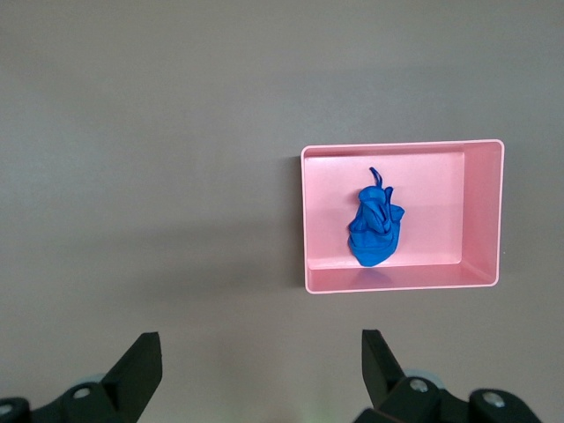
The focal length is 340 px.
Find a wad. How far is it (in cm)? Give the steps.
Position in the image: (374, 226)
Endpoints: (363, 266), (388, 187)
Size in the image = sqrt((388 - 363)**2 + (266 - 187)**2) = 83 px
Real size ~ 15.1 cm
Depth = focal length * real size / size in the image = 340 * 15.1 / 83 = 61.9 cm
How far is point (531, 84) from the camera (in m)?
0.597
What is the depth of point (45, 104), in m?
0.607
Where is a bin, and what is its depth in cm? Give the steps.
Position in the image: (400, 286)
Endpoints: (303, 220), (500, 213)
Size in the image = sqrt((500 - 303)**2 + (220 - 213)**2) = 197 px
Real size ~ 32.5 cm
Depth = focal length * real size / size in the image = 340 * 32.5 / 197 = 56.1 cm
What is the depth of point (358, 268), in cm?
63.9
